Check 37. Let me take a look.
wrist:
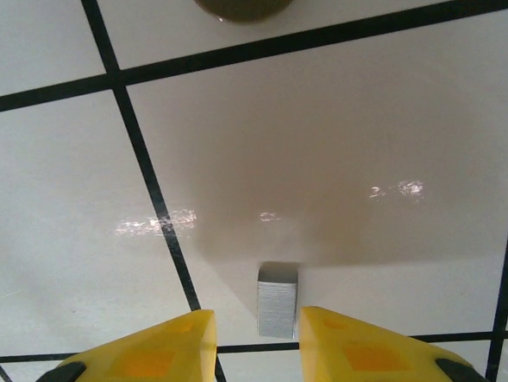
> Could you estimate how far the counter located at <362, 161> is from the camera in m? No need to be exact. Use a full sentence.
From the look of it, the counter located at <362, 161> is 0.09 meters from the camera.
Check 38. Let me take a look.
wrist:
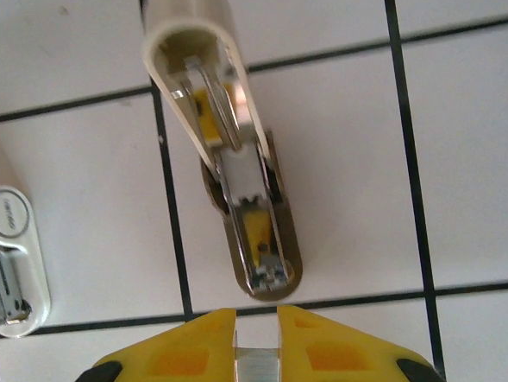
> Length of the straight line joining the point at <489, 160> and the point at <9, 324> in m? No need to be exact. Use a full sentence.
A straight line from the point at <489, 160> to the point at <9, 324> would be 0.21 meters long.
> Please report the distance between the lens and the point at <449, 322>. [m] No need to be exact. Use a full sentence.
Relative to the camera, the point at <449, 322> sits at a depth of 0.13 meters.
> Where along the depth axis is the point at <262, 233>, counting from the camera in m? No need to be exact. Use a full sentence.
From where the picture was taken, the point at <262, 233> is about 0.12 meters away.
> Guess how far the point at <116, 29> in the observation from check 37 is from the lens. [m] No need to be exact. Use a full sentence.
The distance between the lens and the point at <116, 29> in the observation from check 37 is 0.08 meters.
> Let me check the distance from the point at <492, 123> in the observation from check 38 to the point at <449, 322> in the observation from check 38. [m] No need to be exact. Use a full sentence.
The vector from the point at <492, 123> in the observation from check 38 to the point at <449, 322> in the observation from check 38 has a length of 0.08 meters.
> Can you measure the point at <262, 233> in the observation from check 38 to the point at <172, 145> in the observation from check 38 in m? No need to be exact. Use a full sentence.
The distance of the point at <262, 233> in the observation from check 38 from the point at <172, 145> in the observation from check 38 is about 0.06 meters.
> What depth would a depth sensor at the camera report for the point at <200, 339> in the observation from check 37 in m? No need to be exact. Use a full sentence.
From the look of it, the point at <200, 339> in the observation from check 37 is 0.07 meters from the camera.
